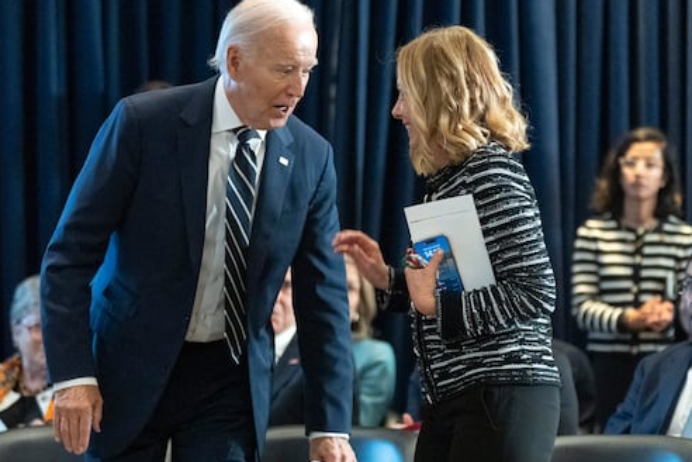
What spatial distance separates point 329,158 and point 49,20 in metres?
3.93

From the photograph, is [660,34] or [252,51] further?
[660,34]

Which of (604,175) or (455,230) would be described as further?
(604,175)

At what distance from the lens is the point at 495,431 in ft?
14.8

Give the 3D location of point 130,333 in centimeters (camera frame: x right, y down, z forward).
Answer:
(-45, 21, 500)

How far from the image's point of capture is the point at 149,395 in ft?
16.3

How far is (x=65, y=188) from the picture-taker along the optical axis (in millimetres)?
9437

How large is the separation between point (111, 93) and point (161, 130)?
4.53m

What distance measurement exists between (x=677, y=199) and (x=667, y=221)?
0.11 meters

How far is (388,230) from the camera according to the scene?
9836mm

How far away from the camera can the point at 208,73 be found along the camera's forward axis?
9.65 m

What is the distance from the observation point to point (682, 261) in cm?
938

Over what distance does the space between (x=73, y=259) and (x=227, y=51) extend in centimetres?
55

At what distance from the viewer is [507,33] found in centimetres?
993

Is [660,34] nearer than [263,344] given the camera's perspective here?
No

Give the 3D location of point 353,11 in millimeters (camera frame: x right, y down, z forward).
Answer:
(31, -875, 9698)

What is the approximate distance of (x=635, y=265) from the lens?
9.40 meters

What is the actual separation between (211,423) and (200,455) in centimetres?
8

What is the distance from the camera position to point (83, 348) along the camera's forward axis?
4862 millimetres

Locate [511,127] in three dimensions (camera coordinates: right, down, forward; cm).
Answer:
(32, -20, 471)

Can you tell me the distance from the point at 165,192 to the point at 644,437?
6.10ft
